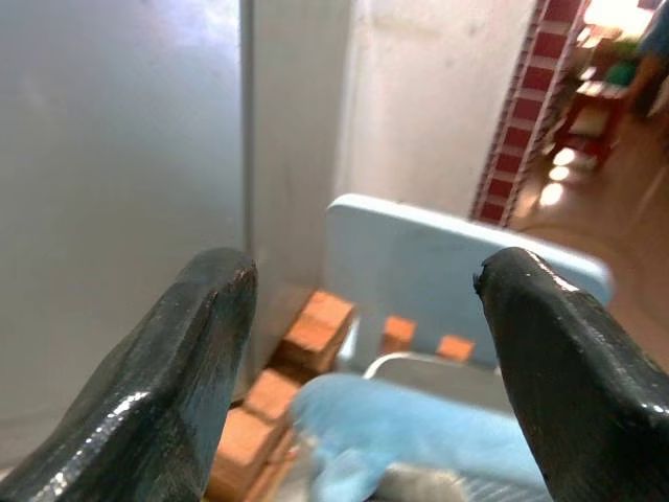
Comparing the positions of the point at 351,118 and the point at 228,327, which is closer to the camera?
the point at 228,327

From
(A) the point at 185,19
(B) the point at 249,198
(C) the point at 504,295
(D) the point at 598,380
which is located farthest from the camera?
(B) the point at 249,198

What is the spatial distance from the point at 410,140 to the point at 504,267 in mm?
816

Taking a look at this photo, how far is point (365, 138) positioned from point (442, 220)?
423 mm

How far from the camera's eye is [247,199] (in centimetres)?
55.0

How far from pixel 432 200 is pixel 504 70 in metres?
0.29

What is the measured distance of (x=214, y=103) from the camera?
462mm

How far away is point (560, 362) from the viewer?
0.07 meters

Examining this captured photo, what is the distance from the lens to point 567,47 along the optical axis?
2.129ft

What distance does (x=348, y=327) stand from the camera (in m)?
0.99

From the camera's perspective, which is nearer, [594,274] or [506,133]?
[594,274]

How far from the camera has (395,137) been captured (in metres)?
0.87

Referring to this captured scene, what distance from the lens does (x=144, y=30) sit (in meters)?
0.40

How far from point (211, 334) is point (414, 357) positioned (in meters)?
0.58

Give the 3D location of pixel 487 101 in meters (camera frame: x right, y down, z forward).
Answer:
(0.289, -0.273, 0.773)

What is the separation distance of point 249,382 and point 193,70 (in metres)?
0.55

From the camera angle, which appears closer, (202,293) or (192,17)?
(202,293)

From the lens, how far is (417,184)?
903 millimetres

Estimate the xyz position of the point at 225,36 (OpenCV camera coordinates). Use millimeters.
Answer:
(-111, -220, 432)

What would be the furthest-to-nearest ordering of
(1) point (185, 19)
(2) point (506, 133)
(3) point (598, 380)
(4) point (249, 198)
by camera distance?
(2) point (506, 133) > (4) point (249, 198) > (1) point (185, 19) > (3) point (598, 380)

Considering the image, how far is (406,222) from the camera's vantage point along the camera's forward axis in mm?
539

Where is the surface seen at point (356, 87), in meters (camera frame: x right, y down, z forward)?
(0.051, -0.328, 0.848)

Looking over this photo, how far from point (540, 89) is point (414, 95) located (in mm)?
228
